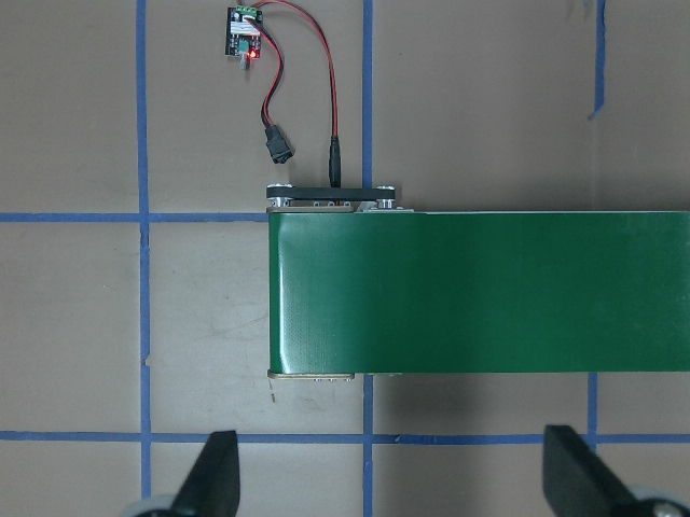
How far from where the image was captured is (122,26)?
0.526m

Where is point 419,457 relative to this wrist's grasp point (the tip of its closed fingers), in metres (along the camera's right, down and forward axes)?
(0.065, 0.154, 0.376)

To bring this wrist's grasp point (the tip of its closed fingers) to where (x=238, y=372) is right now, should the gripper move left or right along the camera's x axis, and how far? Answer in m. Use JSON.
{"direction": "left", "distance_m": 0.130}

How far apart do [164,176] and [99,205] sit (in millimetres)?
76

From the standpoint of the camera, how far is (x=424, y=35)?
0.523 m

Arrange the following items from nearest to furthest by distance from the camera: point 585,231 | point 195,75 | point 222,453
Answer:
point 222,453, point 585,231, point 195,75

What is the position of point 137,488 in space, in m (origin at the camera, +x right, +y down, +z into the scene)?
(-0.229, 0.248, 0.542)

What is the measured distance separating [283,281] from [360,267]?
0.073 metres

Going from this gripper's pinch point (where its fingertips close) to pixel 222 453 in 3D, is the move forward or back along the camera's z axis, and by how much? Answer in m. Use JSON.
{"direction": "back", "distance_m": 0.029}

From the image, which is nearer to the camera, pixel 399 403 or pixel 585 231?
pixel 585 231

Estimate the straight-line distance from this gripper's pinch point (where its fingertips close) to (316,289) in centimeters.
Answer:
30.5

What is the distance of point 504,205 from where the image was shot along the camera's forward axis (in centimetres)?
52.8

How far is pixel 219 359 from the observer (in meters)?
0.537

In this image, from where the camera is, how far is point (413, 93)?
1.723 ft

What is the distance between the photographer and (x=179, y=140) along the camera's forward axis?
530 mm

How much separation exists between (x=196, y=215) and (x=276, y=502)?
12.64 inches

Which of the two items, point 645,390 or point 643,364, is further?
point 645,390

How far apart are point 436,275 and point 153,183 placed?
31.1cm

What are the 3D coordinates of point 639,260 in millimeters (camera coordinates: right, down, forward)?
(267, 0, 458)

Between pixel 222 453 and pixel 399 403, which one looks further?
pixel 399 403

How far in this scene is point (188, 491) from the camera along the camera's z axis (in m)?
0.113

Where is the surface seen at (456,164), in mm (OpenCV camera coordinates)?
(114, -101, 527)

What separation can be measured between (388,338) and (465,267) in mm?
96

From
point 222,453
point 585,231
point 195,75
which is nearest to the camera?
point 222,453

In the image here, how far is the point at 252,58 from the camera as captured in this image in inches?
20.60

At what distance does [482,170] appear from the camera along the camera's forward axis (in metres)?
0.527

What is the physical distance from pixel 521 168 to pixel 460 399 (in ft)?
0.829
